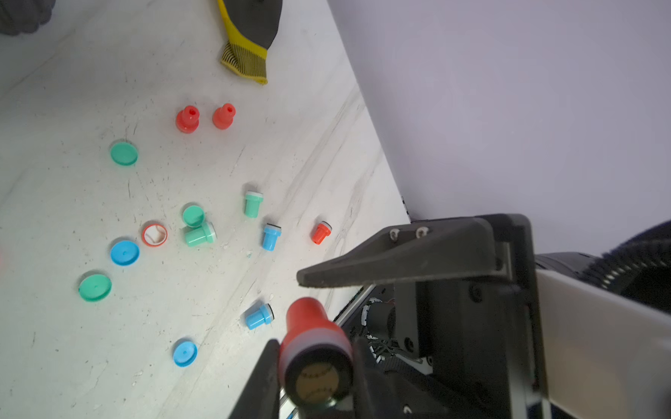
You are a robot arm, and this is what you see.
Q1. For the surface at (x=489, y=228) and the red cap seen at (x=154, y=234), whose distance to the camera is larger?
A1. The red cap seen at (x=154, y=234) is more distant.

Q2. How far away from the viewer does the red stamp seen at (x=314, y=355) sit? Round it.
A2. 8 centimetres or so.

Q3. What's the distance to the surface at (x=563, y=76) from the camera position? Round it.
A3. Roughly 44 centimetres.

